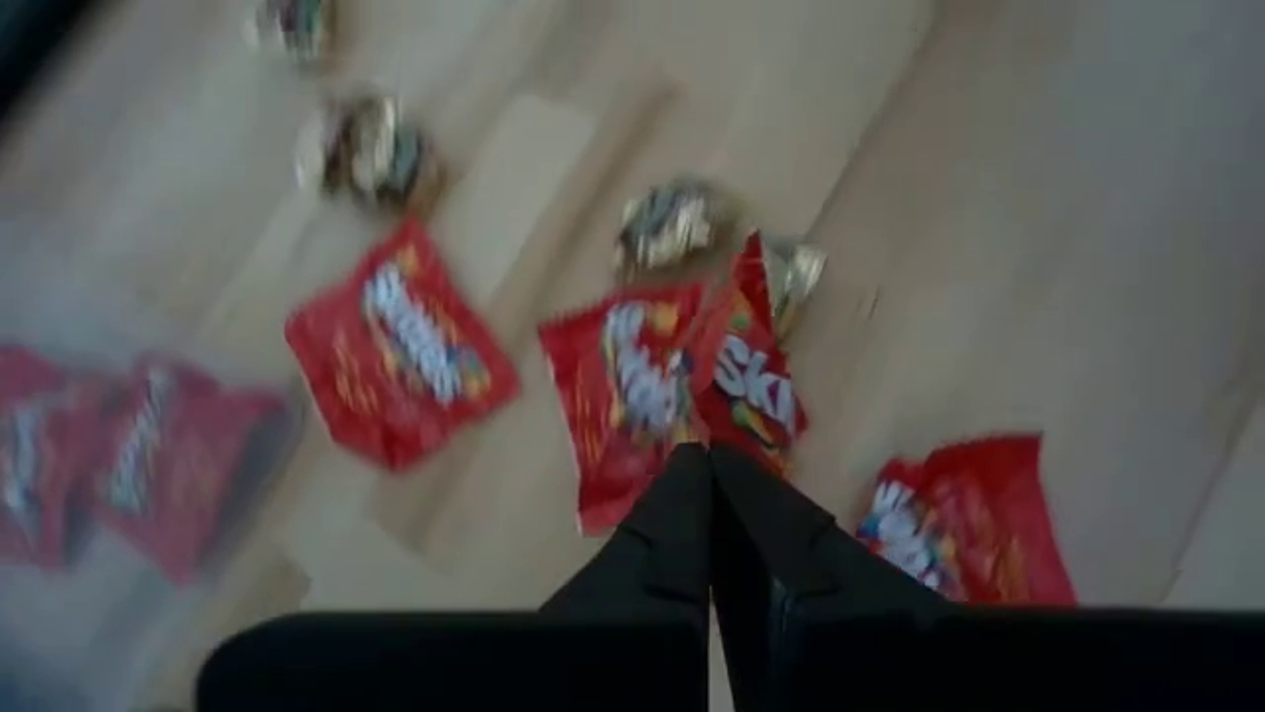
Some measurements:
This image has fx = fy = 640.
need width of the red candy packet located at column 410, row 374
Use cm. Around 6.6 cm across.
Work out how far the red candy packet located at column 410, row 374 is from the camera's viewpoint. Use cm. Its depth is about 23.2 cm.
